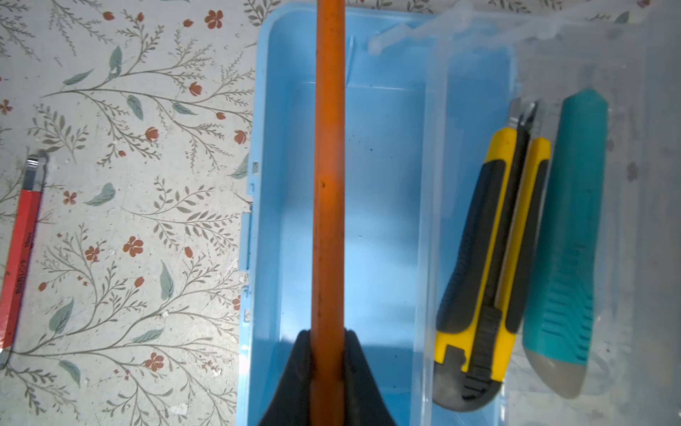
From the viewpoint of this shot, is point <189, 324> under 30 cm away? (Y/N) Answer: Y
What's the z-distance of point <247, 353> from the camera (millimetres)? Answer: Depth: 138 mm.
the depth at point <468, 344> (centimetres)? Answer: Depth: 12.0 cm.
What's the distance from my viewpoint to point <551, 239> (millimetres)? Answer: Depth: 129 mm.
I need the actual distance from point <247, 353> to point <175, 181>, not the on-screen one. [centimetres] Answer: approx 15.2 cm
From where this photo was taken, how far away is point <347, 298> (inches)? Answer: Somewhere near 8.2 in.
